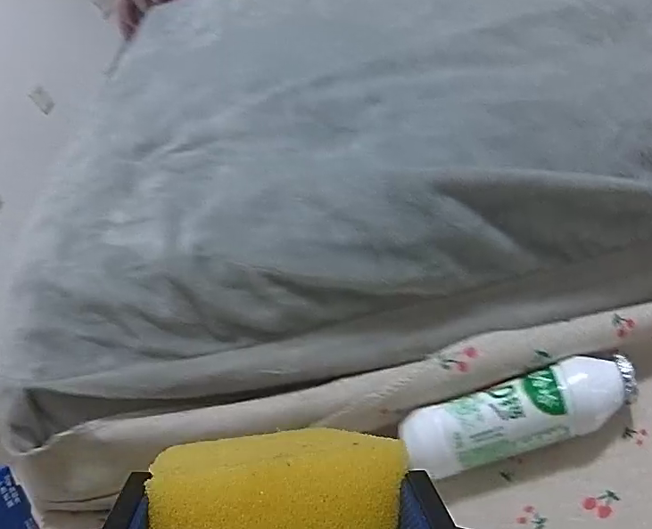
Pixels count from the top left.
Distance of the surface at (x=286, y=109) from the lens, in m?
about 0.328 m

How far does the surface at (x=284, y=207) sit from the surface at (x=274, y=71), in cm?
about 15.2 cm

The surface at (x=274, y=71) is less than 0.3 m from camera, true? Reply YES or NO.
NO

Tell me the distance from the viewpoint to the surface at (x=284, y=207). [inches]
about 10.5 in

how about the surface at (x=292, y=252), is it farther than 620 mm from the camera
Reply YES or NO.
NO

